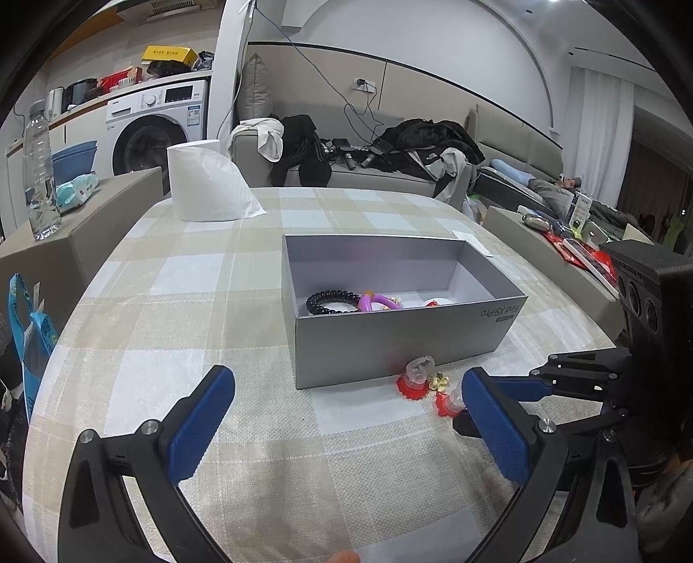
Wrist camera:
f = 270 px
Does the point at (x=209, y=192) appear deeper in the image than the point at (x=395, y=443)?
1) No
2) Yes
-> 2
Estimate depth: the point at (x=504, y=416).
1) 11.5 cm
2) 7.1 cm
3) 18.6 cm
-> 2
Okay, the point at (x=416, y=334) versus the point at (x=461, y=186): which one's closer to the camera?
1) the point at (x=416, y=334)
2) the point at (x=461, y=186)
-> 1
